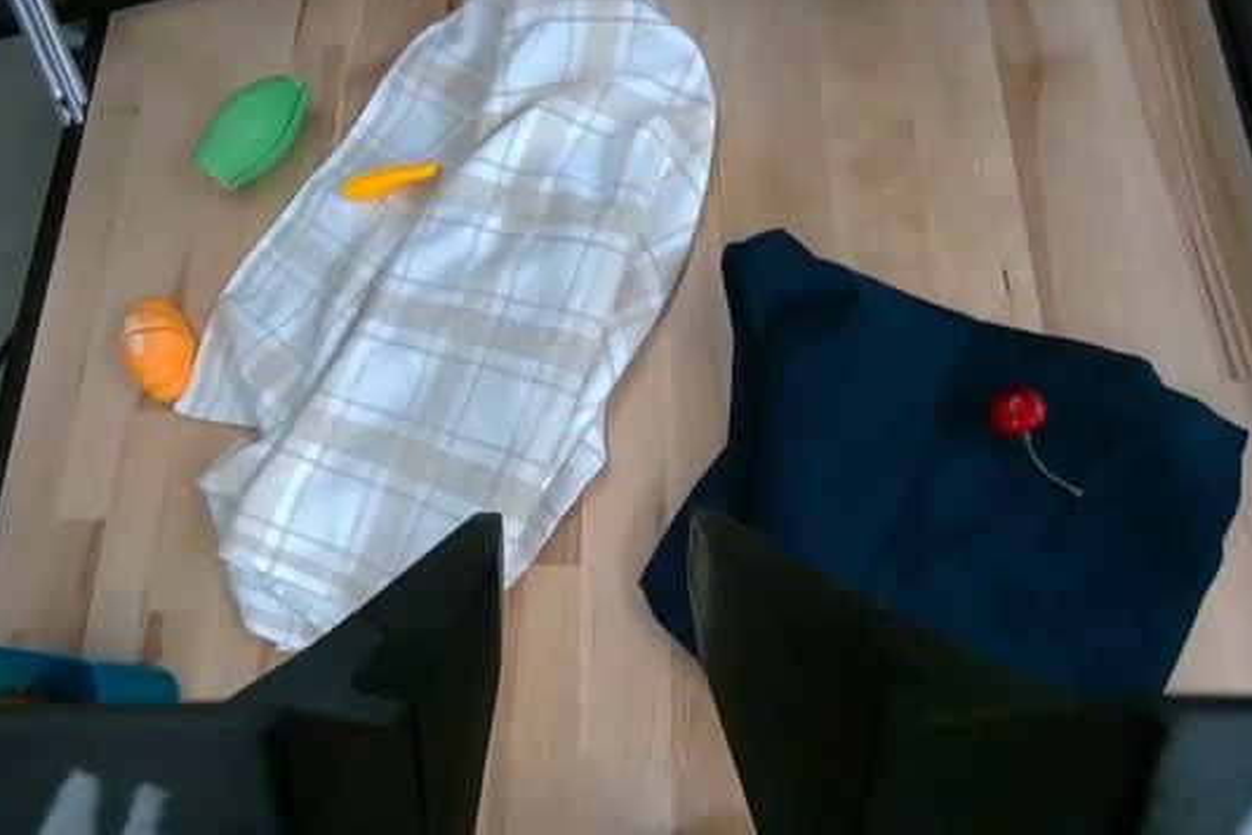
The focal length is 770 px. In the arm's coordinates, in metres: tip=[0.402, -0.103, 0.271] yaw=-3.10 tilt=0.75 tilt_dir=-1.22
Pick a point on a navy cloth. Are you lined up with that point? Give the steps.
Navy cloth: at (862, 471)
Spot straight below the gripper: (722, 644)
Error right in the image ≈ 0.069 m
Error up in the image ≈ 0.071 m
Image right, in the arm's axes = (cos(yaw), sin(yaw)) = (cos(-3.10), sin(-3.10)) = (-0.999, -0.042)
Image up, in the arm's axes = (-sin(yaw), cos(yaw)) = (0.042, -0.999)
Move = error right × image right + error up × image up = 0.069 × (-0.999, -0.042) + 0.071 × (0.042, -0.999) = (-0.066, -0.074) m
Goal = tip + move = (0.402, -0.103) + (-0.066, -0.074) = (0.336, -0.177) m
Distance to move = √((-0.066)² + (-0.074)²) = 0.099 m
Lined up (within 0.02 m)? 0.099 ≥ 0.02, so no
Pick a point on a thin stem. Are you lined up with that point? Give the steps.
Thin stem: at (1041, 466)
Spot straight below the gripper: (722, 644)
Error right in the image ≈ 0.145 m
Error up in the image ≈ 0.071 m
Image right, in the arm's axes = (cos(yaw), sin(yaw)) = (cos(-3.10), sin(-3.10)) = (-0.999, -0.042)
Image up, in the arm's axes = (-sin(yaw), cos(yaw)) = (0.042, -0.999)
Move = error right × image right + error up × image up = 0.145 × (-0.999, -0.042) + 0.071 × (0.042, -0.999) = (-0.142, -0.077) m
Goal = tip + move = (0.402, -0.103) + (-0.142, -0.077) = (0.260, -0.180) m
Distance to move = √((-0.142)² + (-0.077)²) = 0.162 m
Lined up (within 0.02 m)? 0.162 ≥ 0.02, so no
